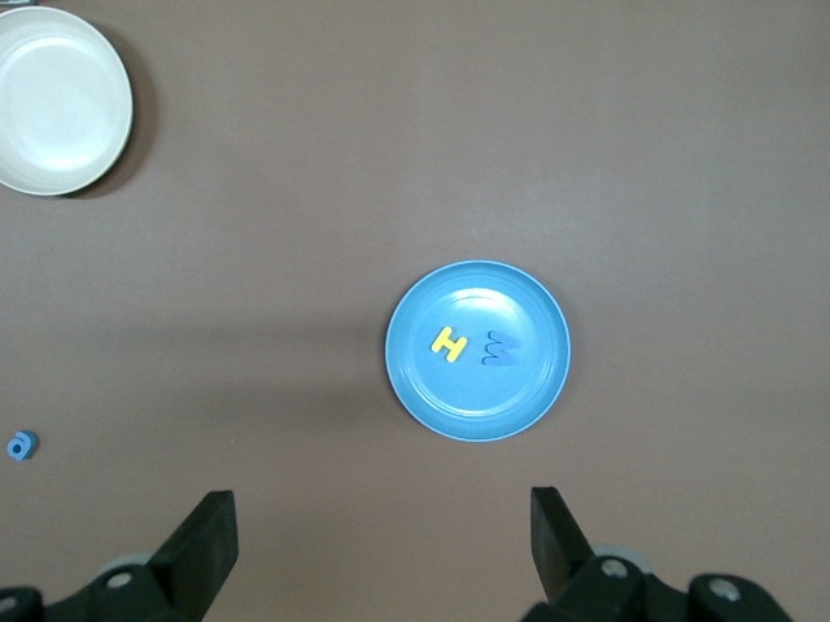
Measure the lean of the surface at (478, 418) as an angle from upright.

70 degrees

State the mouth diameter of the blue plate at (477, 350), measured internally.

19 centimeters

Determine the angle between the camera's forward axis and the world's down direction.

5 degrees

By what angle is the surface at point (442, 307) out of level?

4 degrees

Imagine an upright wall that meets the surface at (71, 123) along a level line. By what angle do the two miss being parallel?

89 degrees

